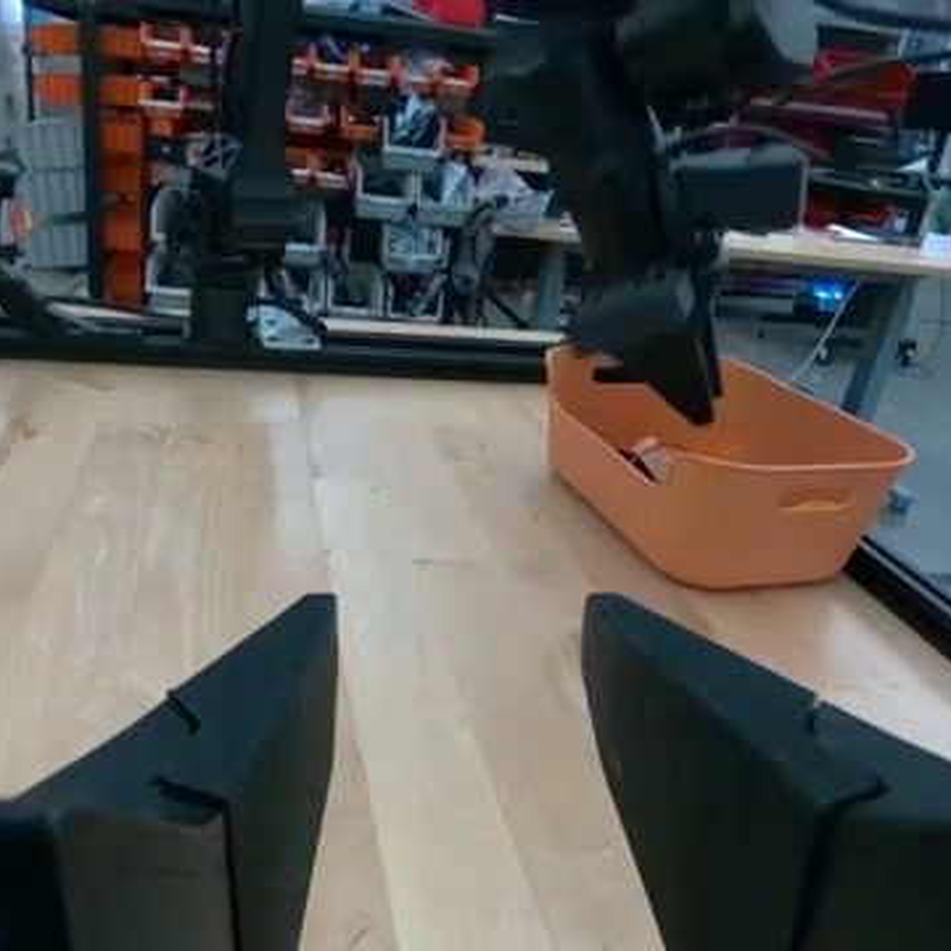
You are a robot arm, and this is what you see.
<question>Hey, is the small shallow orange plastic bin at (754, 516) within 0.2 meters of your fingertips right now? Return a boolean.</question>
<answer>False</answer>
